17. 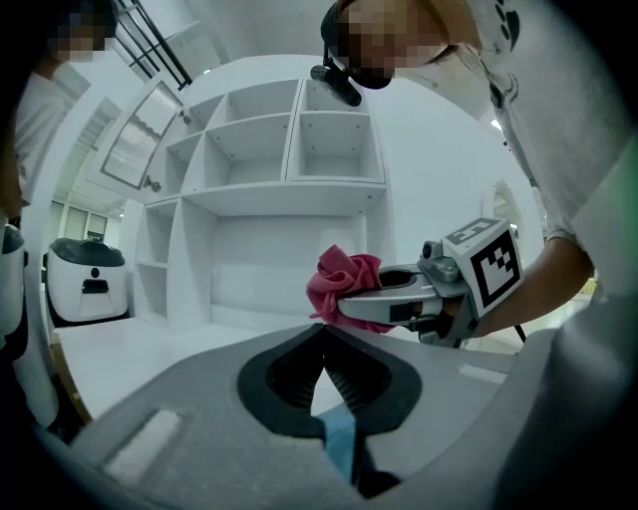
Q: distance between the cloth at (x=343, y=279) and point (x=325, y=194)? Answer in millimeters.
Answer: 361
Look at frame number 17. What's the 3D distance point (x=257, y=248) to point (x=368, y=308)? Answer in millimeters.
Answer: 604
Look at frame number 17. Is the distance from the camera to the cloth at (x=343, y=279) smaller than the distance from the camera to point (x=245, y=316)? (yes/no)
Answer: Yes
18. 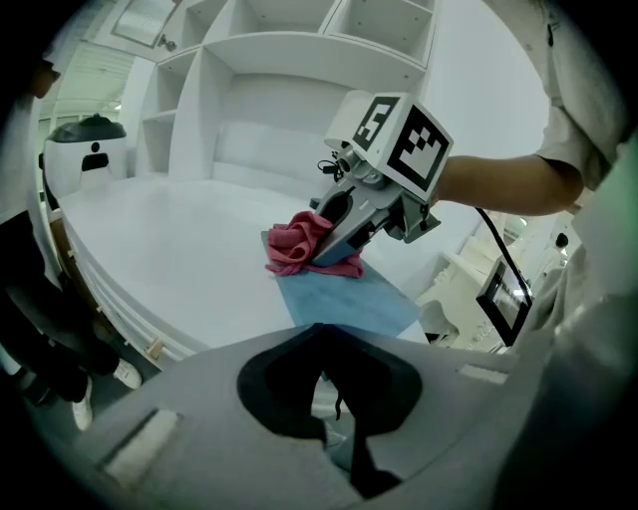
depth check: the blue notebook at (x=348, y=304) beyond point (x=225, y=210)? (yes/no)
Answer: No
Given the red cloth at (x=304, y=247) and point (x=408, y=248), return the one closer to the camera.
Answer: red cloth at (x=304, y=247)
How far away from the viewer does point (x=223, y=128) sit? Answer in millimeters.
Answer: 492
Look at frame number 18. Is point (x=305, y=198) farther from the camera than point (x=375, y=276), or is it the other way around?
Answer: point (x=305, y=198)
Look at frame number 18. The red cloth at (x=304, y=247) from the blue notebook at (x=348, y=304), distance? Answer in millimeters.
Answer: 76
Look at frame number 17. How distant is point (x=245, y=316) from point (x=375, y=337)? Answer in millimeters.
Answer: 657
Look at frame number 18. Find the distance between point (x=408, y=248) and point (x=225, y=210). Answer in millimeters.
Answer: 733
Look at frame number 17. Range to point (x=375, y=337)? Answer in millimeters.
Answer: 79
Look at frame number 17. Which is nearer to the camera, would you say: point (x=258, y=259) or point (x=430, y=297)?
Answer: point (x=430, y=297)
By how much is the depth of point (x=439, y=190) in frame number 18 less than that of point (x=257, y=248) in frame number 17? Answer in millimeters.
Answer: 507
